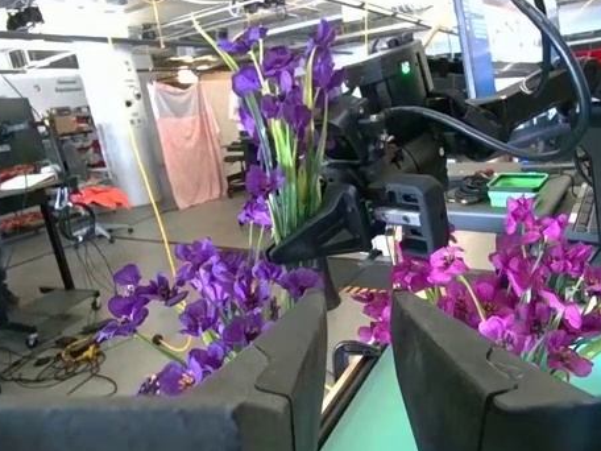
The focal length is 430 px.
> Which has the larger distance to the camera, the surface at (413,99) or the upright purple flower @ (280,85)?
The surface at (413,99)
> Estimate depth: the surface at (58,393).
Approximately 2.22 m
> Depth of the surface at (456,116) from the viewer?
Approximately 0.38 m
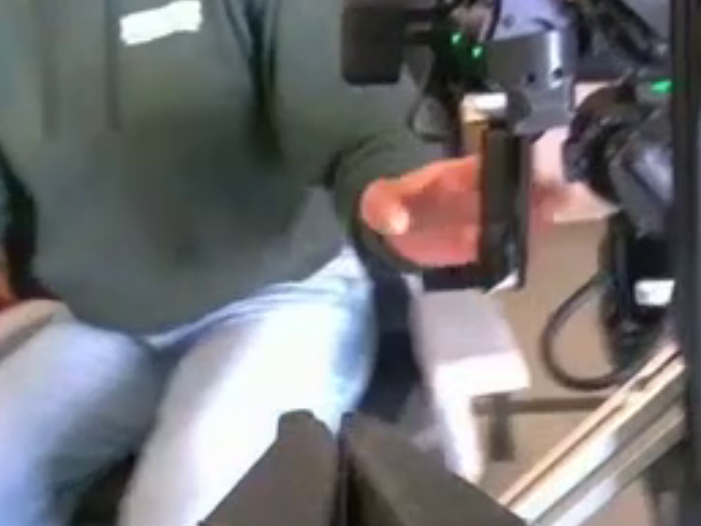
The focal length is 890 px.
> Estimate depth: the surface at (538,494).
Approximately 0.31 m
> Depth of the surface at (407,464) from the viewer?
Approximately 0.09 m
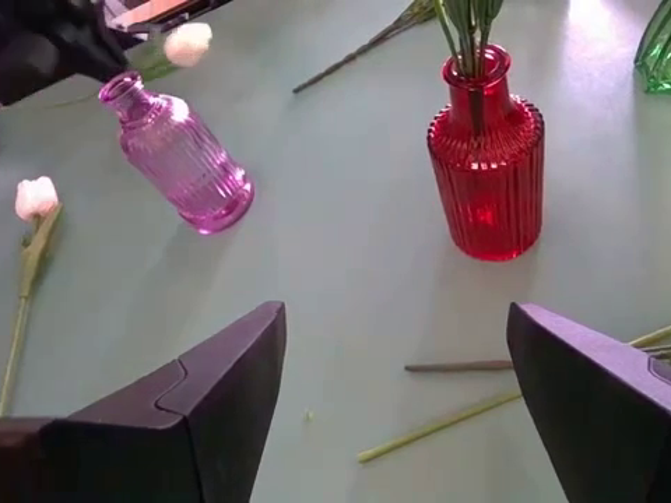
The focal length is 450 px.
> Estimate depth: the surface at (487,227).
Approximately 0.25 m
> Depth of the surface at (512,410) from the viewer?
Approximately 0.23 m
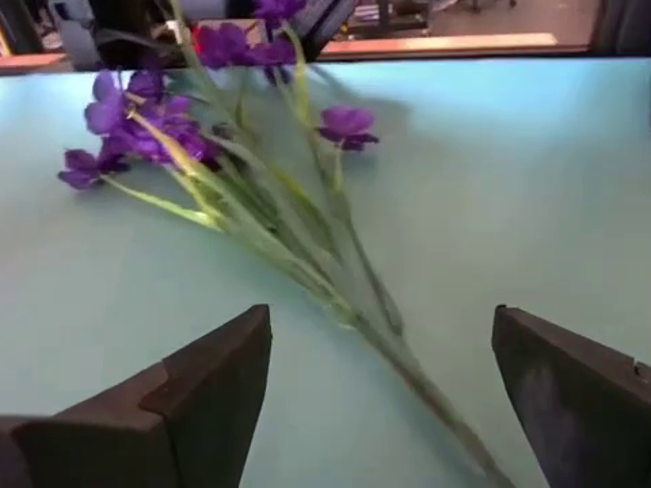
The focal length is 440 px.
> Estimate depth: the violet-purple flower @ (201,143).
Approximately 0.22 m
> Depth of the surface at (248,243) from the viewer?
Approximately 0.19 m
